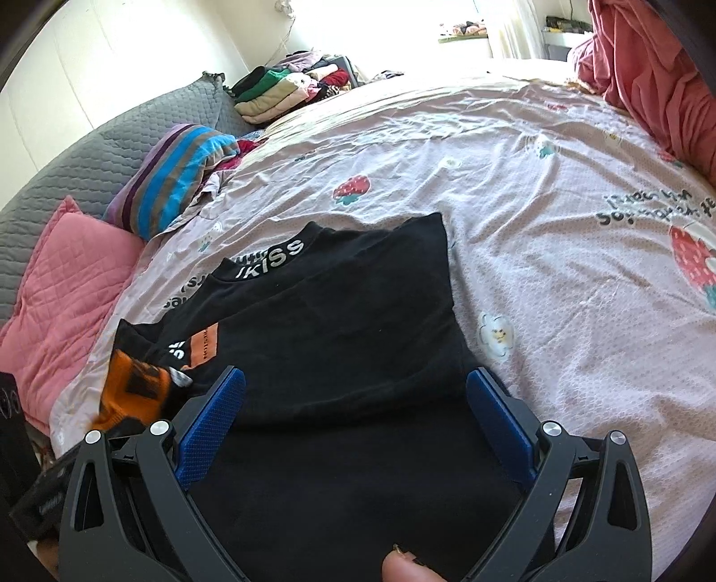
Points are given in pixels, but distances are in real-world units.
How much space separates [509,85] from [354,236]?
81.1cm

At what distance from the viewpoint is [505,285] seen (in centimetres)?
18.7

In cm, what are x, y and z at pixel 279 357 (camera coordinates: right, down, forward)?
(-6.3, 5.2, 21.6)

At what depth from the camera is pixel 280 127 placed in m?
1.142

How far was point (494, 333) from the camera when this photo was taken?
16.5 centimetres

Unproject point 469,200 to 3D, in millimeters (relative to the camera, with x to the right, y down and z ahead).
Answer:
(125, -103, 272)

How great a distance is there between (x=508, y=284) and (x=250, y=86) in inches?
79.55

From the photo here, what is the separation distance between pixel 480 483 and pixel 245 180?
750 mm

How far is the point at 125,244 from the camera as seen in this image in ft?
1.988

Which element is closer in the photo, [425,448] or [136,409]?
[425,448]

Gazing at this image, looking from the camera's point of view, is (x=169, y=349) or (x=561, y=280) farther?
(x=169, y=349)

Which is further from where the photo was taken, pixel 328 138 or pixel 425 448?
pixel 328 138

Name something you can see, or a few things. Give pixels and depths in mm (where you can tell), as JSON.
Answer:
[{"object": "pink cushion", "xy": [67, 287]}, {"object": "striped pillow", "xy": [179, 175], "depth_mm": 689}, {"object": "pink strawberry-print sheet", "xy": [560, 188], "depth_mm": 224}, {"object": "black shirt", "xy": [349, 349], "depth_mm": 197}]

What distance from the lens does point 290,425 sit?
168 mm

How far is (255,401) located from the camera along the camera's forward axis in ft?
0.629

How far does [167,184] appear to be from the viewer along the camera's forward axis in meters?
0.661

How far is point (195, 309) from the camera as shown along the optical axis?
31.0 cm

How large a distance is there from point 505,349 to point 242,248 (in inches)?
14.46
